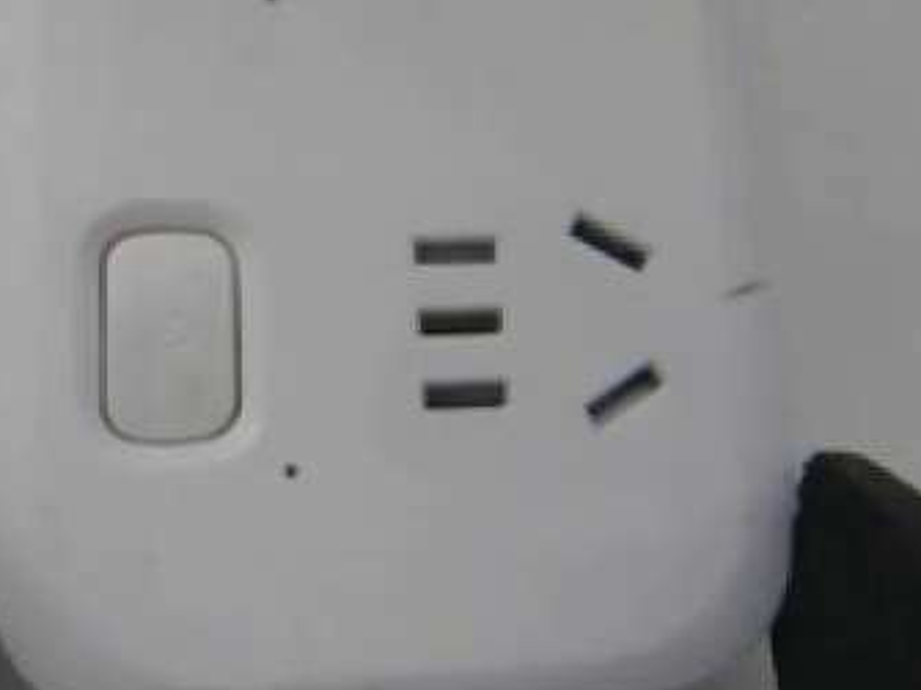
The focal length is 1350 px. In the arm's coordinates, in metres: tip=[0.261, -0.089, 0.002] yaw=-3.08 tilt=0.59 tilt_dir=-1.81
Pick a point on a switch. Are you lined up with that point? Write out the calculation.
Switch: pixel (169, 279)
Going straight down, the gripper lands at: (398, 607)
Offset right in the image: about -0.021 m
Offset up in the image: about 0.027 m
Image right, in the arm's axes = (cos(yaw), sin(yaw)) = (cos(-3.08), sin(-3.08)) = (-0.998, -0.062)
Image up, in the arm's axes = (-sin(yaw), cos(yaw)) = (0.062, -0.998)
Move = offset right * image right + offset up * image up = -0.021 * (-0.998, -0.062) + 0.027 * (0.062, -0.998) = (0.023, -0.026) m
New position = tip + move = (0.261, -0.089) + (0.023, -0.026) = (0.284, -0.115) m
Distance to move = sqrt(0.023^2 + (-0.026)^2) = 0.035 m
Lined up (within 0.02 m)? 0.035 >= 0.02, so no
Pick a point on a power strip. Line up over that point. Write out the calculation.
Power strip: pixel (380, 391)
Going straight down, the gripper lands at: (398, 607)
Offset right in the image: about -0.004 m
Offset up in the image: about 0.018 m
Image right, in the arm's axes = (cos(yaw), sin(yaw)) = (cos(-3.08), sin(-3.08)) = (-0.998, -0.062)
Image up, in the arm's axes = (-sin(yaw), cos(yaw)) = (0.062, -0.998)
Move = offset right * image right + offset up * image up = -0.004 * (-0.998, -0.062) + 0.018 * (0.062, -0.998) = (0.005, -0.018) m
New position = tip + move = (0.261, -0.089) + (0.005, -0.018) = (0.266, -0.107) m
Distance to move = sqrt(0.005^2 + (-0.018)^2) = 0.019 m
Lined up already (within 0.02 m)? 0.019 < 0.02, so yes
